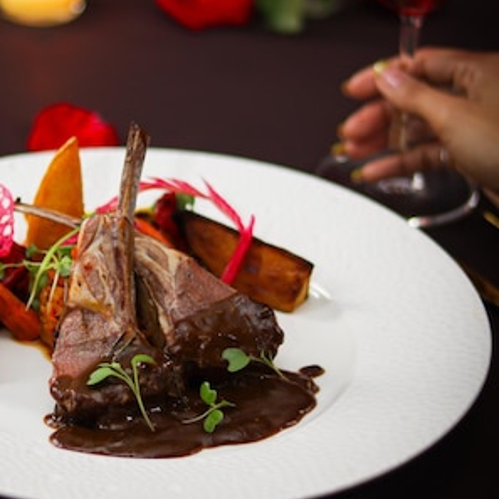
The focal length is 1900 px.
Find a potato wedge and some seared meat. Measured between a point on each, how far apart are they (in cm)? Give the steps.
Potato wedge: pixel (257, 264), depth: about 81.4 cm
Seared meat: pixel (145, 311), depth: about 77.1 cm
Offset across the image: about 5.2 cm
Depth offset = 81.4 - 77.1 = 4.3 cm
Total distance = sqrt(offset across the image^2 + depth offset^2) = sqrt(5.2^2 + 4.3^2) = 6.7 cm
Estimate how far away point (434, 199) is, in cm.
95.0
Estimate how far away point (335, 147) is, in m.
1.012
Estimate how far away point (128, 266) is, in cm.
76.3
